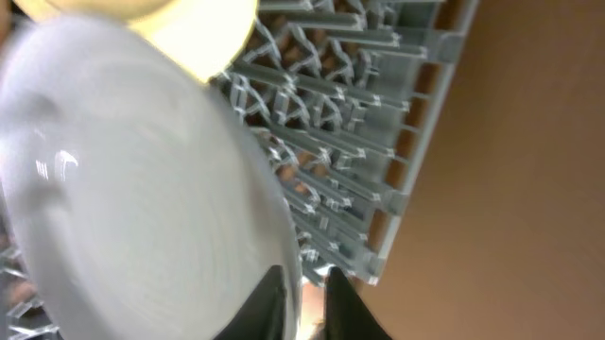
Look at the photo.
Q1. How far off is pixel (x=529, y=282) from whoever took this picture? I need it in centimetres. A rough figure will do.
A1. 40 cm.

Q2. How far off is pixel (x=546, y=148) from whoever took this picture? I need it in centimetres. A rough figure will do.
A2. 36 cm.

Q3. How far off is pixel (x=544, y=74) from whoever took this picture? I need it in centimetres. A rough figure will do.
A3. 36 cm.

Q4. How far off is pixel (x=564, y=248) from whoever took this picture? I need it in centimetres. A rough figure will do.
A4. 36 cm.

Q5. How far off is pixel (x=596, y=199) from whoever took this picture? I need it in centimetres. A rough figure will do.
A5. 34 cm.

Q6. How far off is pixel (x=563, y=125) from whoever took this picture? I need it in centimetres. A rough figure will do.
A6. 35 cm.

